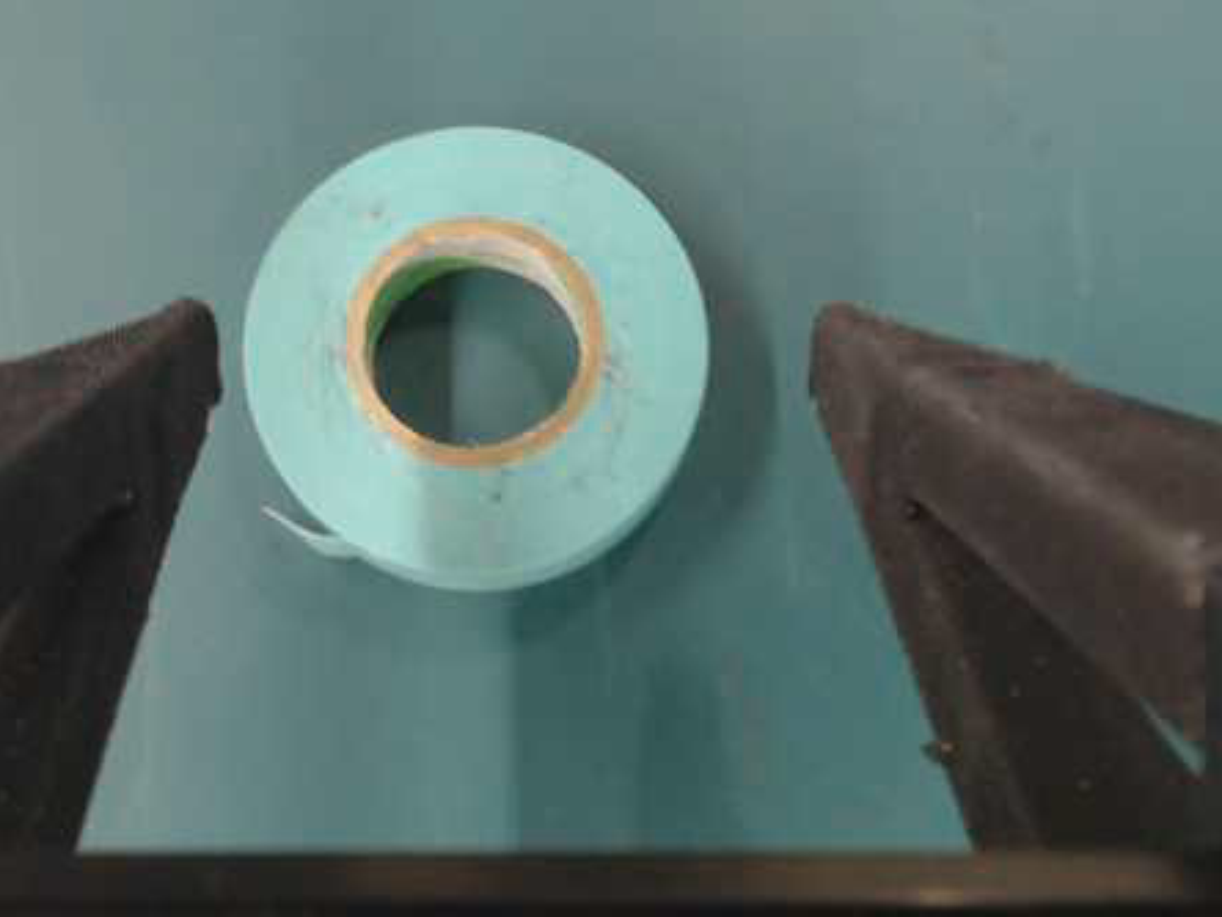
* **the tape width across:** 52 mm
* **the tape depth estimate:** 198 mm
